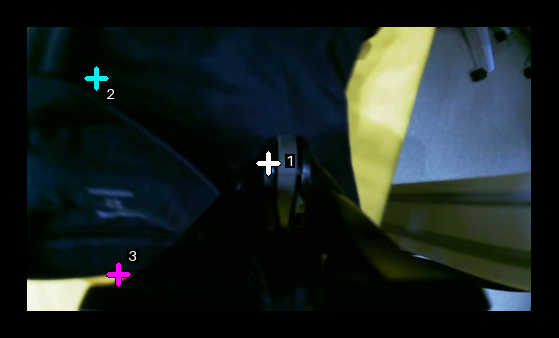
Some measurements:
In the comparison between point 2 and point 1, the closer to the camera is point 1.
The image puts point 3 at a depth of twelve centimetres.
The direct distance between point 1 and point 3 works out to eleven centimetres.
